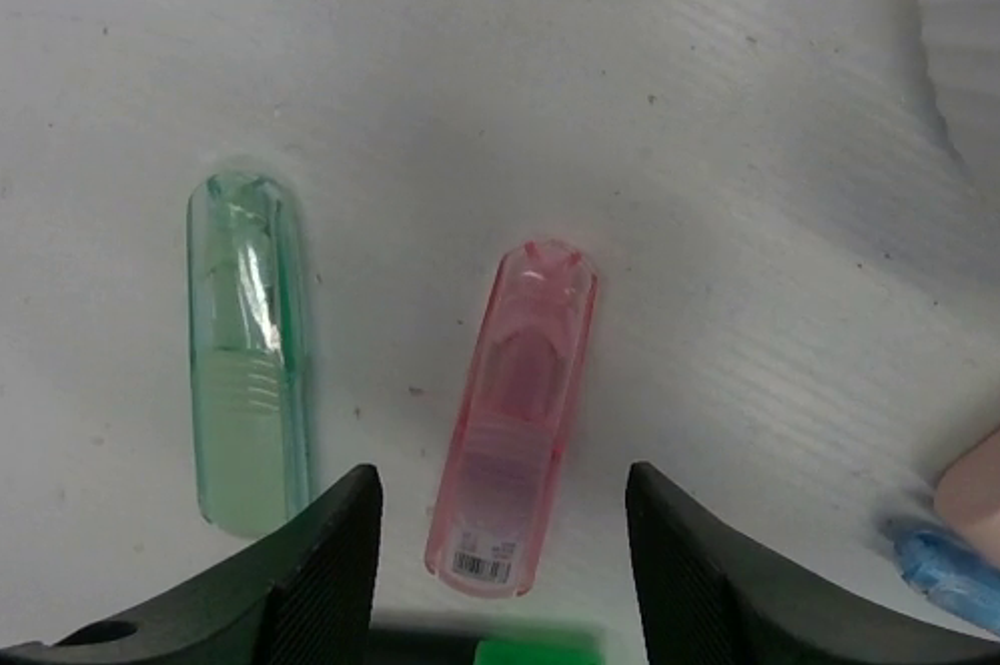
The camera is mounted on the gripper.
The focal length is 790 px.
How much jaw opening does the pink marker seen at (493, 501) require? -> For the pink marker seen at (493, 501), the width is 2.3 centimeters.
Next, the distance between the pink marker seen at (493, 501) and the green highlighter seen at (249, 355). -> The real-world distance between the pink marker seen at (493, 501) and the green highlighter seen at (249, 355) is approximately 6.2 centimeters.
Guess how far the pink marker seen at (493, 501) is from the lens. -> The pink marker seen at (493, 501) has a depth from the camera of 17.5 centimeters.
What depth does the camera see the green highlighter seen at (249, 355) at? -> The range from the camera to the green highlighter seen at (249, 355) is 17.0 centimeters.
